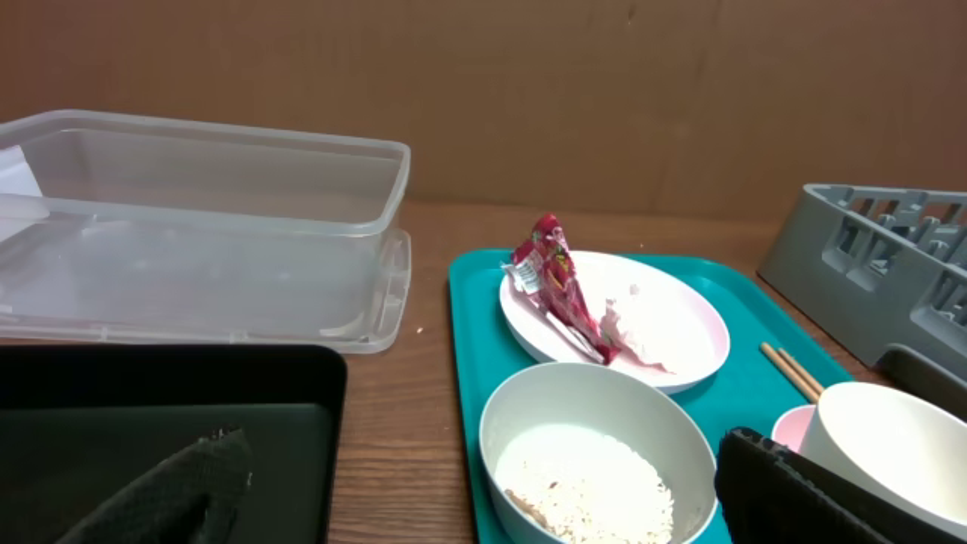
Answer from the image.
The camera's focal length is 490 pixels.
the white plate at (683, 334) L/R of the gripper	Right.
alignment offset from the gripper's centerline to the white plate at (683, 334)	Right: 166 mm / down: 154 mm.
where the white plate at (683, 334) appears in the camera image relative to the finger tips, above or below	Above.
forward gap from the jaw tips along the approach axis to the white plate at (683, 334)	275 mm.
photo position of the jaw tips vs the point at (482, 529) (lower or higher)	Higher.
